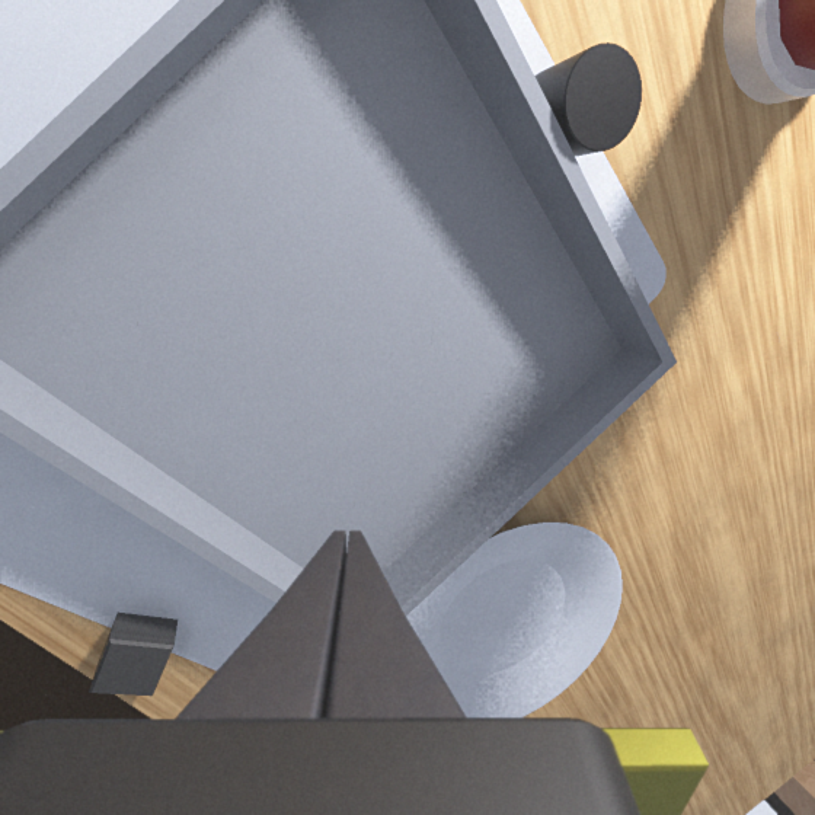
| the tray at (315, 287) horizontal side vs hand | left |
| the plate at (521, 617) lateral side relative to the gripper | right |
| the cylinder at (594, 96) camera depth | 20.1 centimetres |
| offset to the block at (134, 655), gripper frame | 12.2 centimetres to the left, 13.6 centimetres down, 7.3 centimetres forward |
